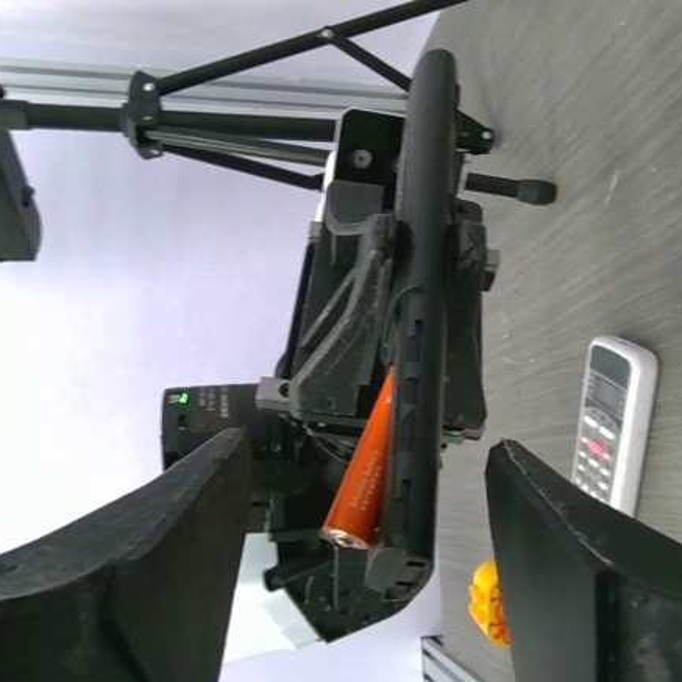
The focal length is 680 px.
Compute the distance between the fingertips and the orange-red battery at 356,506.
Roughly 1.6 centimeters.
